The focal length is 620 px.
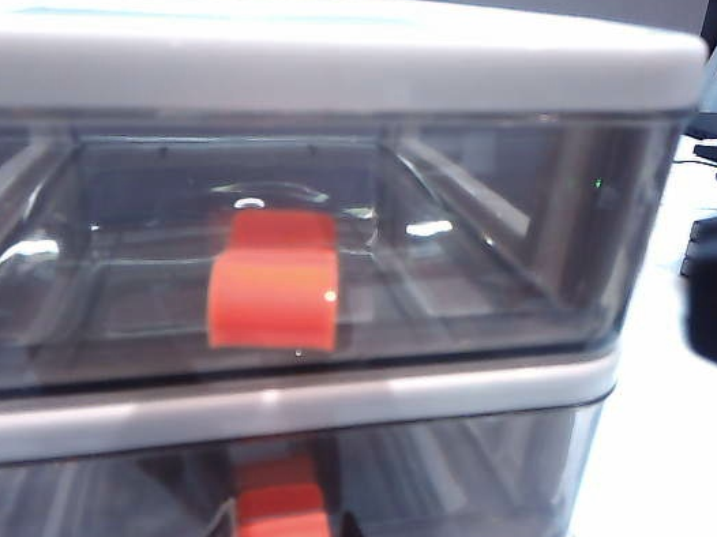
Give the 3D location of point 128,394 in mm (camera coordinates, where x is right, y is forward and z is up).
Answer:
(-35, 93, -19)

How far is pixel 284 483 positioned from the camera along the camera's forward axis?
0.10m

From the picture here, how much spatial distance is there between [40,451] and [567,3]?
56.8cm

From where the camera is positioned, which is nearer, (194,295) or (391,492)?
(194,295)

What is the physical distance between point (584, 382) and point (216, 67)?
0.08m

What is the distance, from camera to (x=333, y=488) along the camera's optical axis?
4.29 inches

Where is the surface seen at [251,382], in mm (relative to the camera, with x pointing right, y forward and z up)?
(-17, 95, -18)

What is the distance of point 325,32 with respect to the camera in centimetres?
8.2

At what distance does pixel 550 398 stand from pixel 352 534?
0.04 m

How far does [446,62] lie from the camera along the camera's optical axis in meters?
0.09

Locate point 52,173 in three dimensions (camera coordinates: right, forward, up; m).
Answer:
(-0.040, 0.081, 0.012)

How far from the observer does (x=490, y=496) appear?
0.12 meters

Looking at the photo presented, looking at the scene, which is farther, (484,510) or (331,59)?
(484,510)

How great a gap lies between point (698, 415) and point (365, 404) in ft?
1.34

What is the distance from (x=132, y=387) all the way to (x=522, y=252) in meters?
0.07

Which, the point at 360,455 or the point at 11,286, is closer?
the point at 11,286

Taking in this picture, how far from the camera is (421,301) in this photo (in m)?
0.10

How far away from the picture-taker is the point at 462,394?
0.11m

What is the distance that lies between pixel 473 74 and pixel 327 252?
32 millimetres

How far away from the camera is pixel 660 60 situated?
94 mm

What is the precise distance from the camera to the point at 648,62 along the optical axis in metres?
0.09
